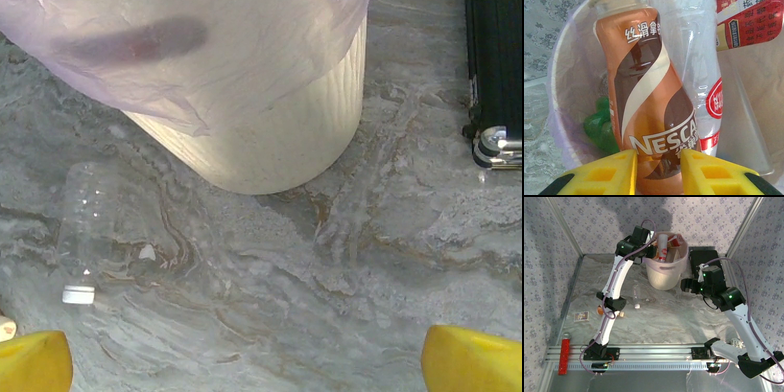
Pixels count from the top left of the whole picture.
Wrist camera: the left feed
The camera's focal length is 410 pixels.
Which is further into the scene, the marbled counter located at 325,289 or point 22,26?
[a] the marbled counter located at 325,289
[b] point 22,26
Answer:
[a]
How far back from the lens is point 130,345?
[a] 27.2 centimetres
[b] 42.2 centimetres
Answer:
[b]
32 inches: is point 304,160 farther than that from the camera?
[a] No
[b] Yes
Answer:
[a]
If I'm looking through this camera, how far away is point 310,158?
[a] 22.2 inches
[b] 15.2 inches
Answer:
[b]
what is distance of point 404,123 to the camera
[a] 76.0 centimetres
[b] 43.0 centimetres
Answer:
[b]
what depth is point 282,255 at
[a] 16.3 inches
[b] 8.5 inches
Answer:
[a]
